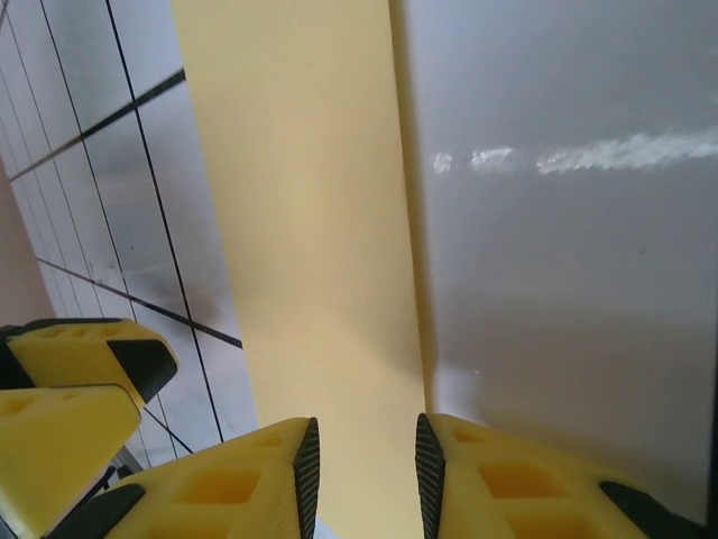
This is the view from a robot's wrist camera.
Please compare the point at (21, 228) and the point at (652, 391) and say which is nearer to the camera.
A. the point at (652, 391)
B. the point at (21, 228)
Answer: A. the point at (652, 391)
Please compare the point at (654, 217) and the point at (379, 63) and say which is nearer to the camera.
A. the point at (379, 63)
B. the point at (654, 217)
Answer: B. the point at (654, 217)
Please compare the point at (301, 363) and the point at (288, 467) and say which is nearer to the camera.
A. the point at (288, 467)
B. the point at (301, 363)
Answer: A. the point at (288, 467)
